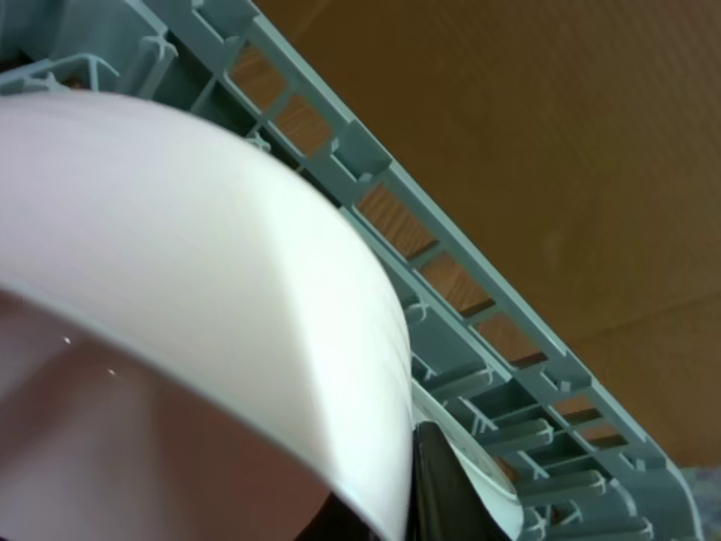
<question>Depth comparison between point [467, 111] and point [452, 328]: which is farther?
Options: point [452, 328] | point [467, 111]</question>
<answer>point [467, 111]</answer>
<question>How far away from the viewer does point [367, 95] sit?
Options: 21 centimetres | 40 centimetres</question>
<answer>40 centimetres</answer>
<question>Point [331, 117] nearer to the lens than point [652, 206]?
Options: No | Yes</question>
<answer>Yes</answer>
